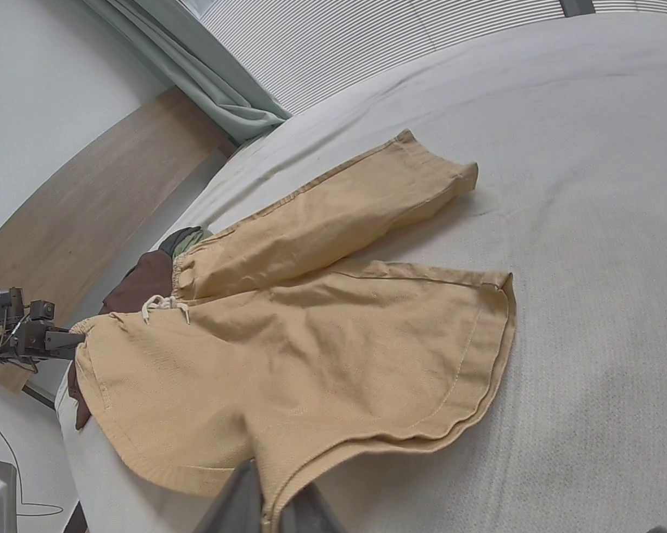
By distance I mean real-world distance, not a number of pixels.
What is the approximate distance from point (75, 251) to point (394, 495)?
3.681 feet

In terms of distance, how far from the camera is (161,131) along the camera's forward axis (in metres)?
1.080

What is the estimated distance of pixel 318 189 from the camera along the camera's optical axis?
0.445 meters

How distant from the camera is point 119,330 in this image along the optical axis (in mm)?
287

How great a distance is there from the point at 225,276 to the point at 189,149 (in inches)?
45.58

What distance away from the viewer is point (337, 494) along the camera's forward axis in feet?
0.444

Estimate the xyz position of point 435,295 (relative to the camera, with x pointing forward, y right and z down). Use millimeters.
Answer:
(198, 72, 19)

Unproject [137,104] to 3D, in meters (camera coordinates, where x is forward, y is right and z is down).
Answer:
(1.018, -0.841, -0.793)

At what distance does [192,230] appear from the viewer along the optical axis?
624 millimetres

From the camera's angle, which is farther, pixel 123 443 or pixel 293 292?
pixel 293 292

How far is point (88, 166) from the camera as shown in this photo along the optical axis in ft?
2.646

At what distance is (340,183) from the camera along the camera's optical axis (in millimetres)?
420

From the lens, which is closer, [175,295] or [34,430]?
[175,295]

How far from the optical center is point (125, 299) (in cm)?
49.5

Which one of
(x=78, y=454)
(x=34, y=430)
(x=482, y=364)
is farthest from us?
(x=34, y=430)

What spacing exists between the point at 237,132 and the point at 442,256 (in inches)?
52.62

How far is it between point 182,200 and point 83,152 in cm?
46.7

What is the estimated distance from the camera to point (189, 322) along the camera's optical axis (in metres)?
0.322

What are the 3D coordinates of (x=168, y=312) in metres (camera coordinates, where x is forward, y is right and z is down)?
(0.347, -0.231, 0.061)

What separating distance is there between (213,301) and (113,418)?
18.7cm

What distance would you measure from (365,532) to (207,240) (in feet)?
1.676

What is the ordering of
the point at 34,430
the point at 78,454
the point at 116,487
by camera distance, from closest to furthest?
the point at 116,487
the point at 78,454
the point at 34,430

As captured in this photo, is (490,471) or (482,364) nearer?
(490,471)
